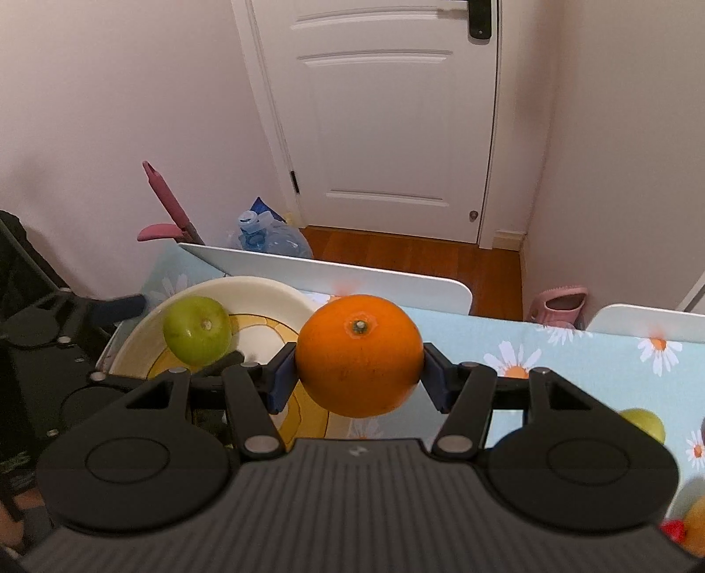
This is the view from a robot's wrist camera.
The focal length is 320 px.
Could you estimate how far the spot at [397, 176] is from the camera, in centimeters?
118.0 cm
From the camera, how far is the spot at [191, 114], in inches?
31.0 in
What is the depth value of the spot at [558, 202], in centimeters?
79.3 cm
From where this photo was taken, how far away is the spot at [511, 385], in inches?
3.4 in
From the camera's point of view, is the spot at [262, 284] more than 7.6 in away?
Yep
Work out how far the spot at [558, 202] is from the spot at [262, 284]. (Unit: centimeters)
87.0 cm
